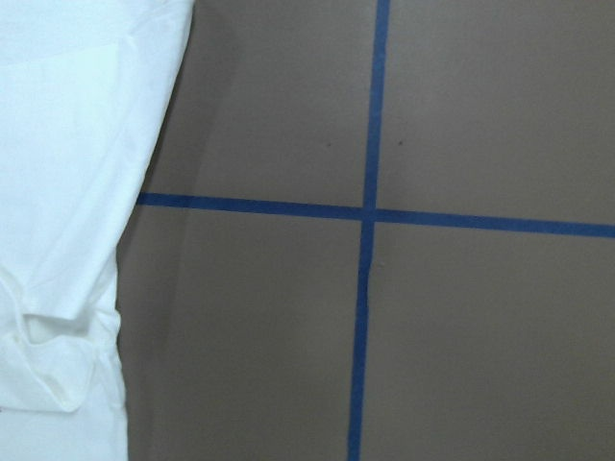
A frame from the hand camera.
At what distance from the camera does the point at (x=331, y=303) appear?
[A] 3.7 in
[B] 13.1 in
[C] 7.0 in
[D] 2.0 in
B
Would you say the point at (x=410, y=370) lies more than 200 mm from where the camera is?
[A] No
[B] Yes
B
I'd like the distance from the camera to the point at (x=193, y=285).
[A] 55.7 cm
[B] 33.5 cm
B
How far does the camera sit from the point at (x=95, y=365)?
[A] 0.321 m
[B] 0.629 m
A
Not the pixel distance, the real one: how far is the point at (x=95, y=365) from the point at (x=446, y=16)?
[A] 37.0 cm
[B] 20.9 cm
A
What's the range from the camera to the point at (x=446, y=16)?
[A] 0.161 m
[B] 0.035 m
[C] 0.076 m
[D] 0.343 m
D
